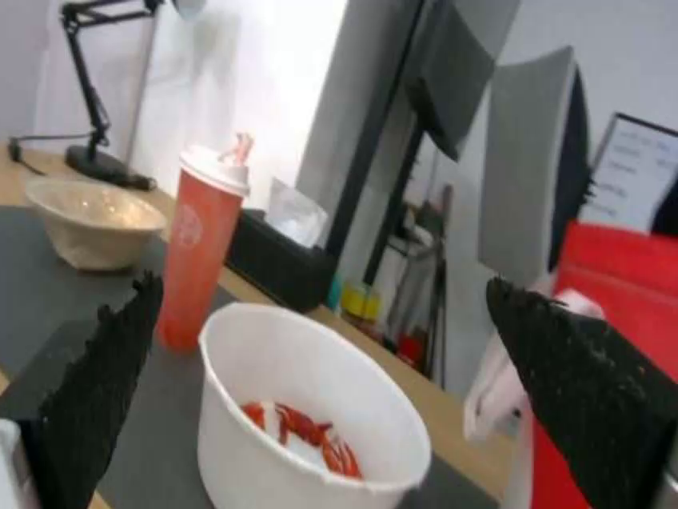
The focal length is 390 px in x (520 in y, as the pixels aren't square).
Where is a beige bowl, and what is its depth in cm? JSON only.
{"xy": [101, 226], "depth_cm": 51.8}
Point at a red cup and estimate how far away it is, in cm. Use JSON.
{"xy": [213, 189], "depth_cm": 44.3}
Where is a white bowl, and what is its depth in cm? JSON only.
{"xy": [266, 353], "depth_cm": 47.1}
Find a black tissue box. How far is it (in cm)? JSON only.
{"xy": [295, 274], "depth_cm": 76.2}
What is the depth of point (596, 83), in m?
2.268
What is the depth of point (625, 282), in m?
0.238
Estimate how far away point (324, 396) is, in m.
0.477
